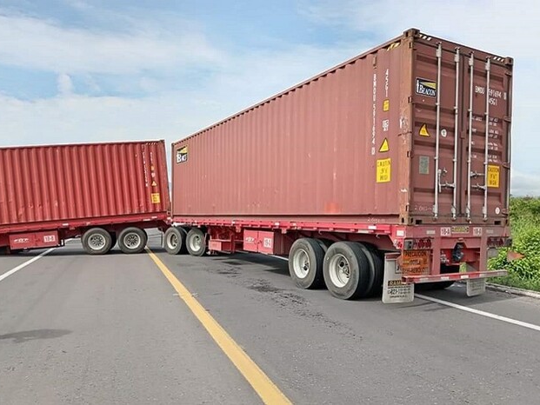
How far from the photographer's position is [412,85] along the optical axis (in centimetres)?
742

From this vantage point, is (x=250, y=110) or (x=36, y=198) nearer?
(x=250, y=110)

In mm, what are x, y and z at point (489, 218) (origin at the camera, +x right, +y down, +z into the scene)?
(3621, 266, 8444)

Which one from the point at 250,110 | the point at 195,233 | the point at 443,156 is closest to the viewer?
the point at 443,156

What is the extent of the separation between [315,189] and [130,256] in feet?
30.1

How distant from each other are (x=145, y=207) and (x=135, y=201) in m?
0.44

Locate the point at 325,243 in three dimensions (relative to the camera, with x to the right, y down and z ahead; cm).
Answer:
(104, 77, 951)

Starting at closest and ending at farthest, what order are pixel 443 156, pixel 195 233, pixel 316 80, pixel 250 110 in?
pixel 443 156
pixel 316 80
pixel 250 110
pixel 195 233

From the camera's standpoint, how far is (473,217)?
8.24 metres

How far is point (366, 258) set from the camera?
8158 mm

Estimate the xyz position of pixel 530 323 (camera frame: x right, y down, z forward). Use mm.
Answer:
(3329, 1548, 6524)

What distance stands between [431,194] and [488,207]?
4.74 feet

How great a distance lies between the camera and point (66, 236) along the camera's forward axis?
18362mm

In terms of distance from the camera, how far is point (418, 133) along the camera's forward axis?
24.7 ft

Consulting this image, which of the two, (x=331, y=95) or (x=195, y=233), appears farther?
(x=195, y=233)

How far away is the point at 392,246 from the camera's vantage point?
7.89 m

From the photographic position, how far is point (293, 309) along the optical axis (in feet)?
24.3

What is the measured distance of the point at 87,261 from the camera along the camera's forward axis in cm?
1547

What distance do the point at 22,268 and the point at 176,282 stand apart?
5716 millimetres

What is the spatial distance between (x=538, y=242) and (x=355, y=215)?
5.55 m

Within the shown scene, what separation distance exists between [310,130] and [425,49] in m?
2.78

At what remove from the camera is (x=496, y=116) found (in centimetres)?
851
